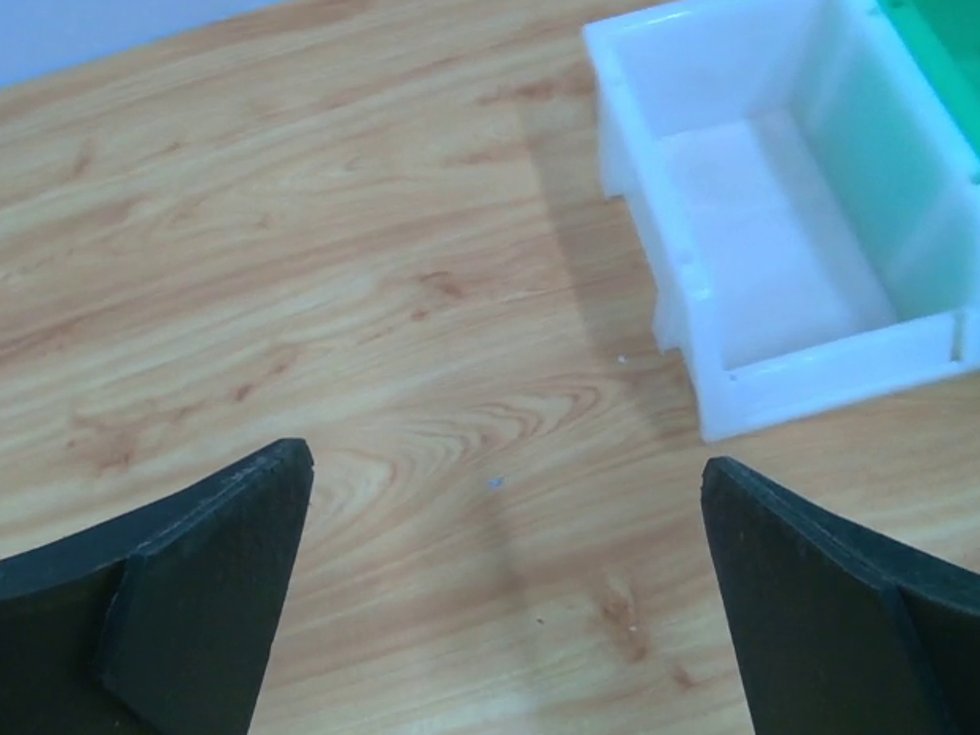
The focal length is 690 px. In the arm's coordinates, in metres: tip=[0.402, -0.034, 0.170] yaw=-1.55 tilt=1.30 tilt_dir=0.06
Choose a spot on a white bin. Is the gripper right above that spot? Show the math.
White bin: at (790, 165)
Spot straight below the gripper: (559, 574)
Error right in the picture ~ 0.122 m
Error up in the picture ~ 0.202 m
Picture right, in the arm's axes = (cos(yaw), sin(yaw)) = (cos(-1.55), sin(-1.55)) = (0.021, -1.000)
Picture up, in the arm's axes = (-sin(yaw), cos(yaw)) = (1.000, 0.021)
Move = error right * picture right + error up * picture up = 0.122 * (0.021, -1.000) + 0.202 * (1.000, 0.021) = (0.205, -0.118) m
New position = tip + move = (0.402, -0.034) + (0.205, -0.118) = (0.607, -0.152) m
Distance to move = sqrt(0.205**2 + (-0.118)**2) = 0.237 m
Lined up (within 0.02 m)? 0.237 >= 0.02, so no
